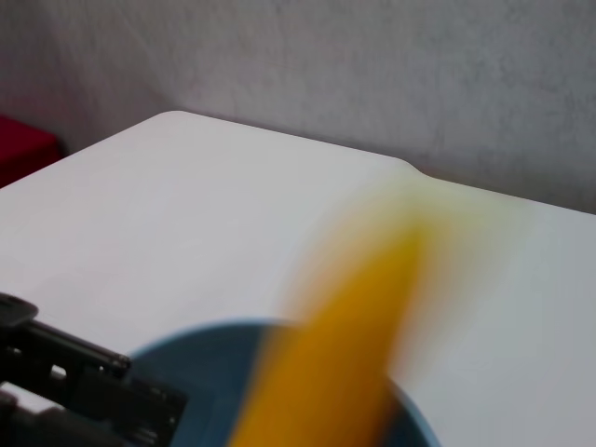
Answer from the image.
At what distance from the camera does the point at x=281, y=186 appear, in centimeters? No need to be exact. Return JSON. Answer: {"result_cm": 61}
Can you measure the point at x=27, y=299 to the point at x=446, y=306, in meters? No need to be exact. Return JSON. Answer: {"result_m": 0.35}
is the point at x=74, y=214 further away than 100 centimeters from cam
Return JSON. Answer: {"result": false}
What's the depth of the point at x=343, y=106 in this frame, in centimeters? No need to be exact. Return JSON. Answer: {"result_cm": 67}
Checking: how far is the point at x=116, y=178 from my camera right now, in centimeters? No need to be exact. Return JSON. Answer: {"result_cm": 67}
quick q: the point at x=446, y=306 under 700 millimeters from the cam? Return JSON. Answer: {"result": true}
